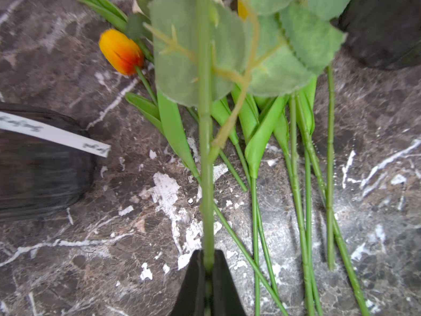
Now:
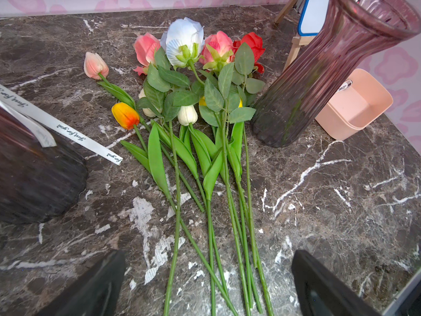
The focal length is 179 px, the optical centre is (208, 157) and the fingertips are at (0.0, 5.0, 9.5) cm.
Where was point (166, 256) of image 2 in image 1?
[200, 243]
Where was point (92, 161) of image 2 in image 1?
[98, 128]
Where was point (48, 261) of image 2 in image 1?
[83, 241]
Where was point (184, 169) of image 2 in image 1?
[216, 129]
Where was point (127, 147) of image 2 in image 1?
[134, 104]
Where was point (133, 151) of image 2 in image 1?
[142, 111]
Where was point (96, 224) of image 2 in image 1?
[118, 205]
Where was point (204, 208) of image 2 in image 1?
[246, 185]
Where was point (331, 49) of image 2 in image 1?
out of view
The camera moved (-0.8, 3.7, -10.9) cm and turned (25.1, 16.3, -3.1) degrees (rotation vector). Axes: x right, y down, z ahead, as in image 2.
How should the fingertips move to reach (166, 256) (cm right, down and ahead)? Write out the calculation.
In image 1: (200, 243)
Lens distortion: small
With the camera's turn undone = (200, 243) rotated by (-25.1, -16.3, 3.1) degrees = (120, 388)
Parallax in y = 388 - 256 = 132 px
Pixels from centre = 388 - 157 = 231 px
Depth = (focal length * move down - pixels from centre * move ahead) / parallax = (179 * 3.7 - 231 * (-10.9)) / 132 = (662.3 - (-2517.9)) / 132 = 3180.2 / 132 = 24.1 cm
Right of the camera ~ -5.5 cm
Down from the camera ~ 12.5 cm
From the fingertips = (right, down, depth) - fingertips = (-5.5, 12.5, 24.1) - (0.0, 5.0, 9.5) = (-5.5, 7.5, 14.6) cm
Would the fingertips close on that exact spot? no
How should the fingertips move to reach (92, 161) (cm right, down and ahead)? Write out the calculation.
In image 1: (98, 128)
Lens distortion: small
With the camera's turn undone = (98, 128) rotated by (-25.1, -16.3, 3.1) degrees = (6, 202)
Parallax in x = 6 - 92 = -86 px
Pixels from centre = 6 - 208 = -202 px
Depth = (focal length * move right - pixels from centre * move ahead) / parallax = (179 * (-0.8) - (-202) * (-10.9)) / (-86) = (-143.2 - 2201.8) / (-86) = -2345 / (-86) = 27.3 cm
Right of the camera ~ -17.5 cm
Down from the camera ~ 0.6 cm
From the fingertips = (right, down, depth) - fingertips = (-17.5, 0.6, 27.3) - (0.0, 5.0, 9.5) = (-17.5, -4.4, 17.8) cm
Would the fingertips close on that exact spot? no
